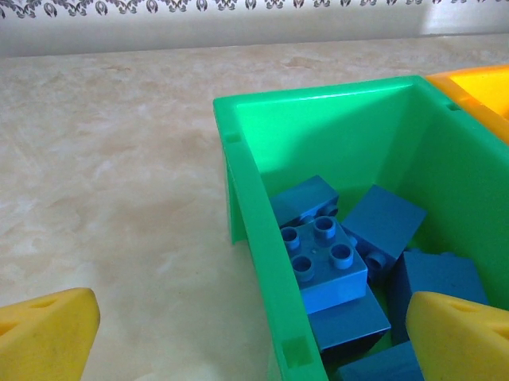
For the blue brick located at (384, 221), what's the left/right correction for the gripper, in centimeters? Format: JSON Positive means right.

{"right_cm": 7}

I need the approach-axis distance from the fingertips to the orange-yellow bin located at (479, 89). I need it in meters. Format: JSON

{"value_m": 0.12}

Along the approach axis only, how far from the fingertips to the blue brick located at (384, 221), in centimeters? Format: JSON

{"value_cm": 7}

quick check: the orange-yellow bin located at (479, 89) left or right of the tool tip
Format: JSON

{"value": "right"}

